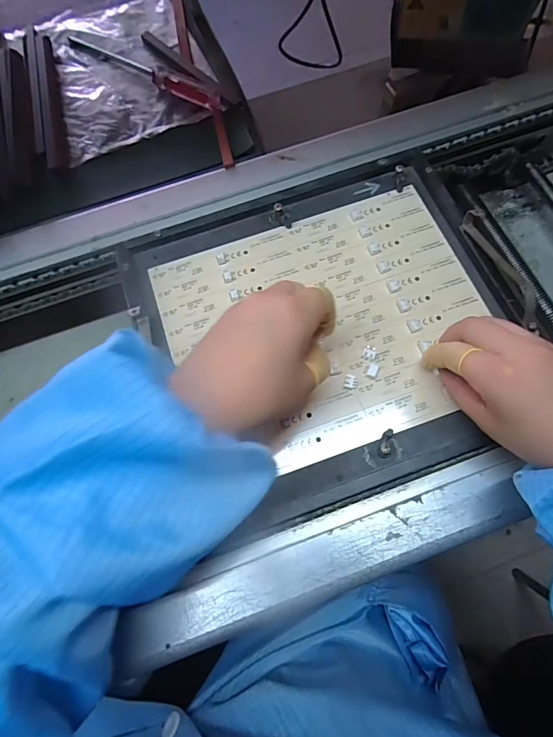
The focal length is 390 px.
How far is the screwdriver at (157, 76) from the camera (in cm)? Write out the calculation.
Edges: (68, 36), (226, 106)
Actual size parallel to the image plane ≈ 19.2 cm
Apparent size = √((226 − 68)² + (106 − 36)²) = 173 px
Depth = focal length × actual size ÷ apparent size = 390 × 19.2 ÷ 173 = 43.3 cm
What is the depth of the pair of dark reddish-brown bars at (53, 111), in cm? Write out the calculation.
Edges: (40, 34), (60, 170)
Actual size parallel to the image plane ≈ 15.1 cm
Apparent size = √((60 − 40)² + (170 − 34)²) = 137 px
Depth = focal length × actual size ÷ apparent size = 390 × 15.1 ÷ 137 = 43.0 cm
